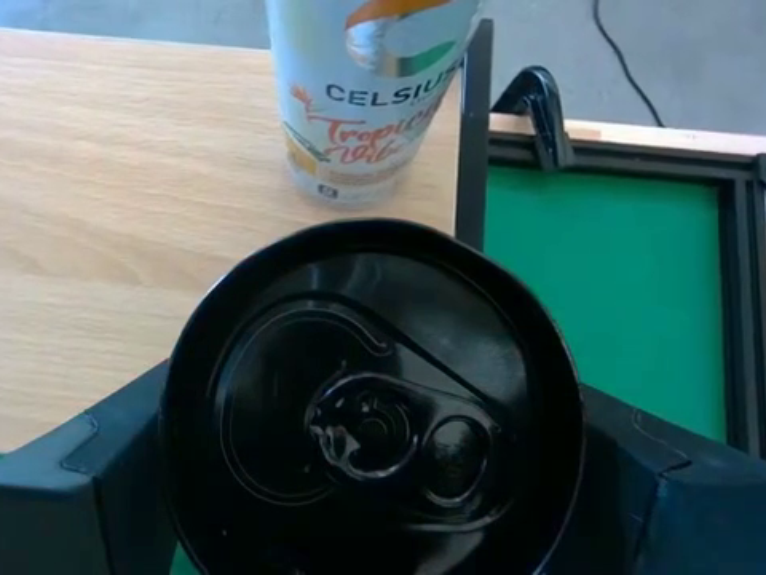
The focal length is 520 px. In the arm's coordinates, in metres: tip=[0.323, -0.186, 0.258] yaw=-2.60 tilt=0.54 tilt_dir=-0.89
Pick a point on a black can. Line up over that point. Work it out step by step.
Black can: at (372, 422)
Spot straight below the gripper: (358, 376)
Offset right in the image ≈ 0.002 m
Offset up in the image ≈ -0.007 m
Image right, in the arm's axes = (cos(yaw), sin(yaw)) = (cos(-2.60), sin(-2.60)) = (-0.857, -0.516)
Image up, in the arm's axes = (-sin(yaw), cos(yaw)) = (0.516, -0.857)
Move = offset right · image right + offset up · image up = 0.002 · (-0.857, -0.516) + (-0.007) · (0.516, -0.857) = (-0.005, 0.005) m
New position = tip + move = (0.323, -0.186) + (-0.005, 0.005) = (0.318, -0.181) m
Distance to move = √((-0.005)² + 0.005²) = 0.007 m
Already lined up (within 0.02 m)? 0.007 < 0.02, so yes
